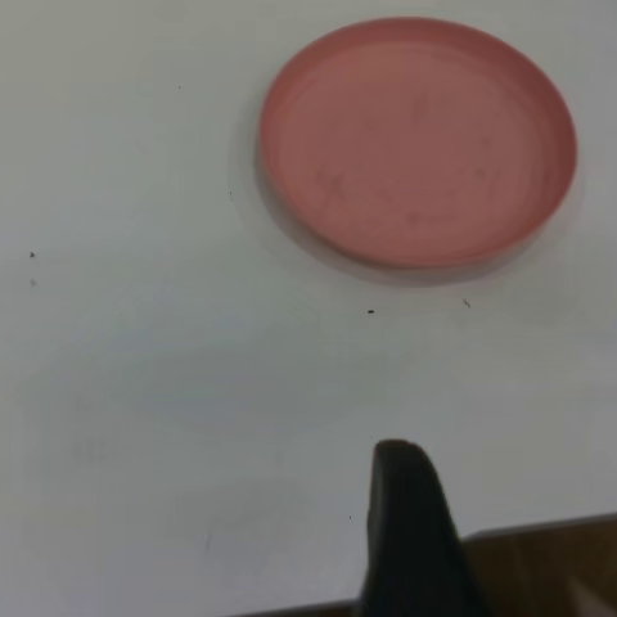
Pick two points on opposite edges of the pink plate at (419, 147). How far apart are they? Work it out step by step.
Actual size ~ 20.1 cm
Edges: (261, 142), (575, 142)
Size in the image = 575 - 261 = 314 px
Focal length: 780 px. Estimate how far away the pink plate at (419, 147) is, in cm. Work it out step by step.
Distance = focal length * actual size / size in the image = 780 * 20.1 / 314 = 49.9 cm
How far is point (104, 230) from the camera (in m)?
0.501
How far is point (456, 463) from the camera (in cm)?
43.2
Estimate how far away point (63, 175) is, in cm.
52.1
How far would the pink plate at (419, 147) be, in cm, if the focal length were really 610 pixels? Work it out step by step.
Distance = focal length * actual size / size in the image = 610 * 20.1 / 314 = 39.0 cm
